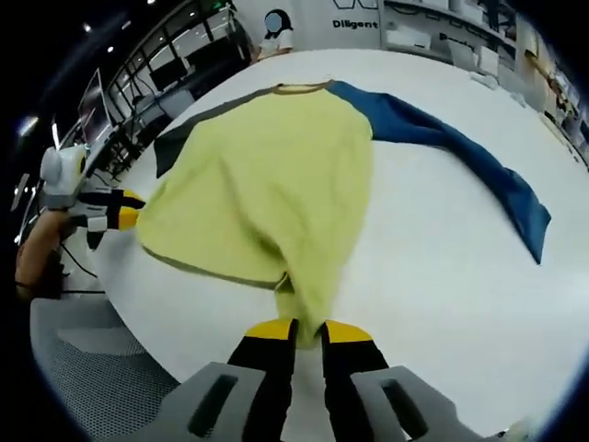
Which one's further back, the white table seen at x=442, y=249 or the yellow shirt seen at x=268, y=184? yellow shirt
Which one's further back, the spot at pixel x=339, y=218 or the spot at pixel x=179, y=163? spot at pixel x=179, y=163
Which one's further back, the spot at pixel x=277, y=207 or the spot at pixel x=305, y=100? spot at pixel x=305, y=100
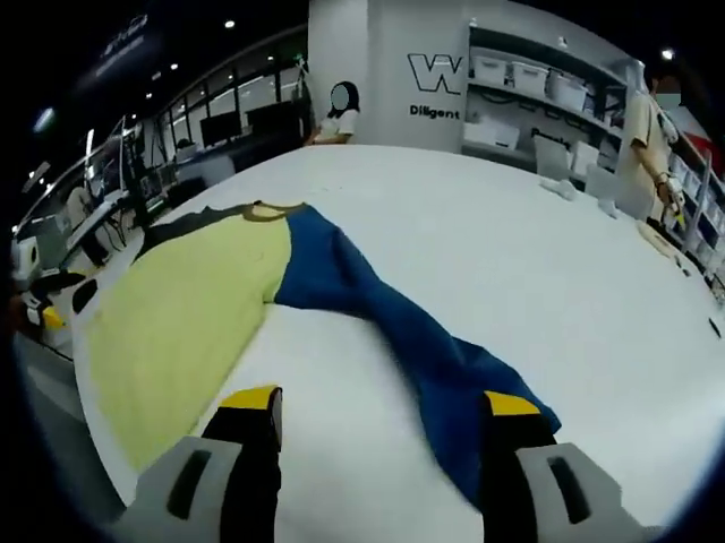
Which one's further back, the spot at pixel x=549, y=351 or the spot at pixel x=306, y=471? spot at pixel x=549, y=351
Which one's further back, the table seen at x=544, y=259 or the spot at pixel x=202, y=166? spot at pixel x=202, y=166
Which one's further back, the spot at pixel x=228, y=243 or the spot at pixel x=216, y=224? spot at pixel x=216, y=224
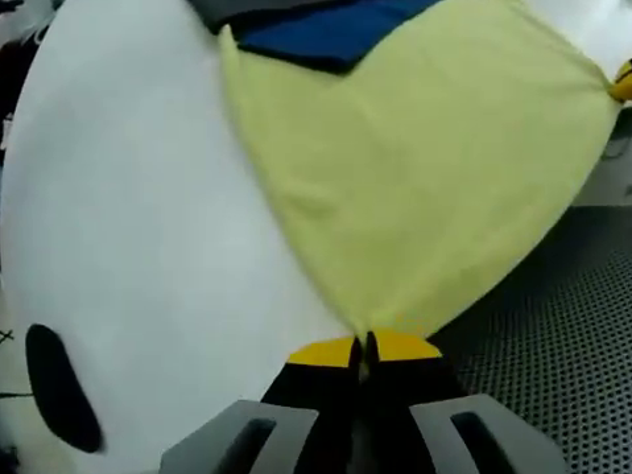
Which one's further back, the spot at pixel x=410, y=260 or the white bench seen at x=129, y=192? white bench seen at x=129, y=192
